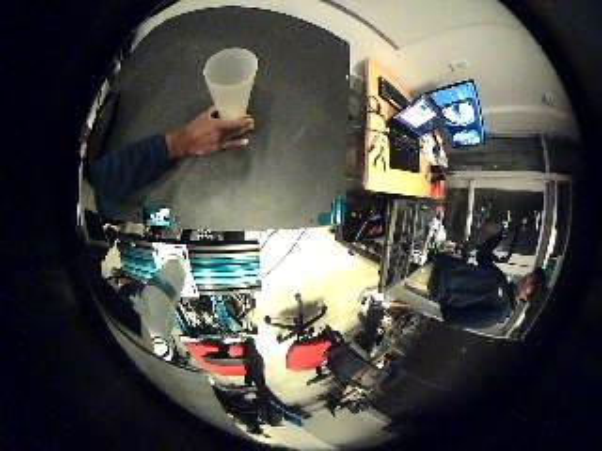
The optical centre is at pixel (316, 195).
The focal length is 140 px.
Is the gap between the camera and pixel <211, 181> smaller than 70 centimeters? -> yep
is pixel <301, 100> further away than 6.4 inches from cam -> yep
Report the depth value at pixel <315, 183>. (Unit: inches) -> 16.5 inches
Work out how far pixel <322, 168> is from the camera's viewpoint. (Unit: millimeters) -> 431 millimeters
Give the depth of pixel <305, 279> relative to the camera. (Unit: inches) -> 50.3 inches
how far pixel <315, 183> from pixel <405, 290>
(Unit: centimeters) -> 261.1 centimeters
